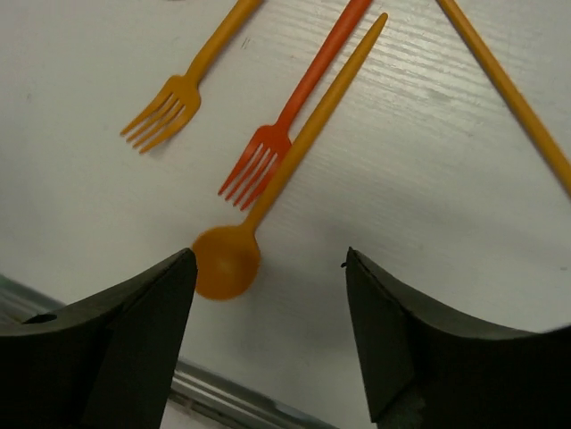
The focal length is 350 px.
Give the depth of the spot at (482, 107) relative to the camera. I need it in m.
0.169 m
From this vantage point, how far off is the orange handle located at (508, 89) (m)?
0.162 m
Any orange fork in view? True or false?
true
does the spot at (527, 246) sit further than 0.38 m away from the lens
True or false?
false
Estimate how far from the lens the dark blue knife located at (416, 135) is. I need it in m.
No dark blue knife in view, so I can't say.
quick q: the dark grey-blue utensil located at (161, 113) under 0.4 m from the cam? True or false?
I can't tell, because I don't see any dark grey-blue utensil.
